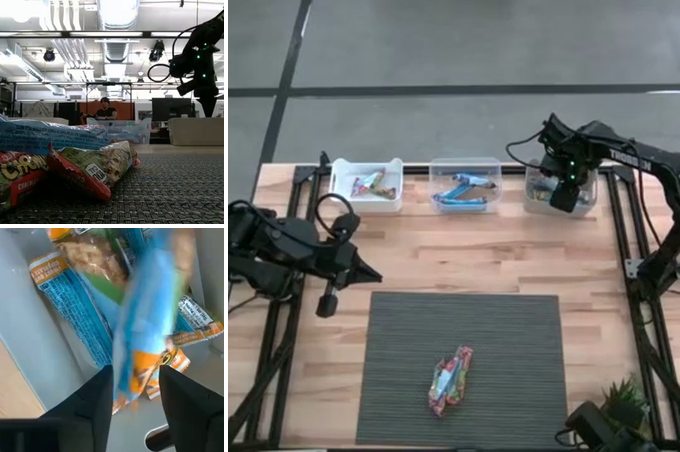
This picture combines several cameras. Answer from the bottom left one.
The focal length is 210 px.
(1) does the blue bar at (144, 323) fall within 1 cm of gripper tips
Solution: No.
